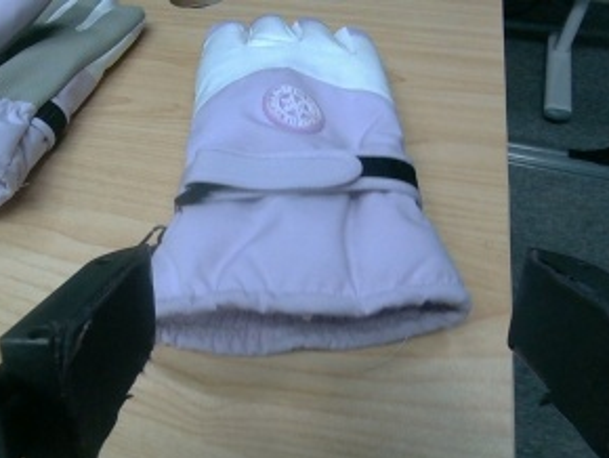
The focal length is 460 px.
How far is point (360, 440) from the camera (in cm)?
14.9
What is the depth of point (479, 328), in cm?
17.5
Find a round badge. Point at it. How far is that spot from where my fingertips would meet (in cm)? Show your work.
Where the fingertips would meet: pixel (323, 278), depth ≈ 11.2 cm
Round badge: pixel (292, 110), depth ≈ 21.1 cm
Forward = object depth - fingertip depth = 21.1 - 11.2 = 9.9 cm
Right of the fingertips ≈ -0.6 cm
Down from the fingertips ≈ -7.2 cm
Straight-line distance = sqrt(forward^2 + right^2 + down^2) = sqrt(9.9^2 + (-0.6)^2 + (-7.2)^2) = 12.3 cm
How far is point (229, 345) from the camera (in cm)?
16.4
